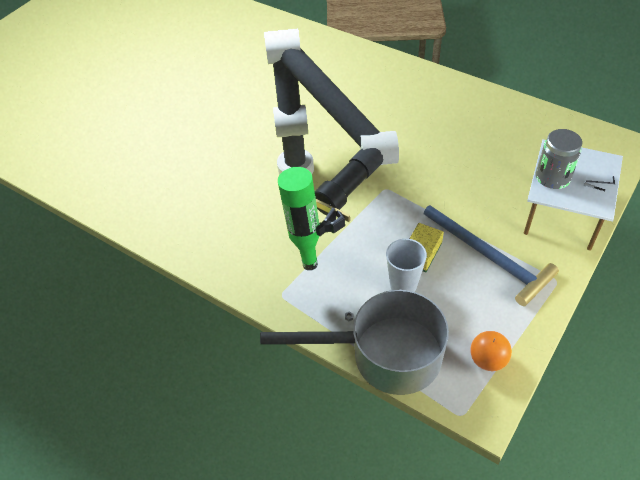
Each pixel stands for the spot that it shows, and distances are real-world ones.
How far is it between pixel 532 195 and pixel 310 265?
0.469 meters

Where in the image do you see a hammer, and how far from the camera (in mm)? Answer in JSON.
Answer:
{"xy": [498, 258], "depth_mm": 1386}

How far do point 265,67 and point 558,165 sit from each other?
2.887ft

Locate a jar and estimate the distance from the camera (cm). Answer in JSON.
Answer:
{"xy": [559, 158], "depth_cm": 129.4}

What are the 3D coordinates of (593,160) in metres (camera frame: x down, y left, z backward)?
(-0.166, -0.570, -1.408)

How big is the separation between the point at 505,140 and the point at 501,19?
6.190 ft

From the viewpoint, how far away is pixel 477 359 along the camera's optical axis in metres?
1.225

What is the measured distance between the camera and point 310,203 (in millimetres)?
1170

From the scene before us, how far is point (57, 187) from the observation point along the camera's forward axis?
1602 mm

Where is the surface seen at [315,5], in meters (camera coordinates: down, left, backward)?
(-1.186, 0.023, -3.417)

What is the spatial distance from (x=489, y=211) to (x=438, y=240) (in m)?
0.172

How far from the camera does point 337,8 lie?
2.589 metres

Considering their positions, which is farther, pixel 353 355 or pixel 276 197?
pixel 276 197

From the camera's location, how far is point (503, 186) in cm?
153.9

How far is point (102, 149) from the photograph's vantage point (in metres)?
1.676

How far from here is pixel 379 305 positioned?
50.62 inches

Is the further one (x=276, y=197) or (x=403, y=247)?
(x=276, y=197)

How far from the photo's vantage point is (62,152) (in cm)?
167.6

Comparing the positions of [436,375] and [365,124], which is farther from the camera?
[365,124]
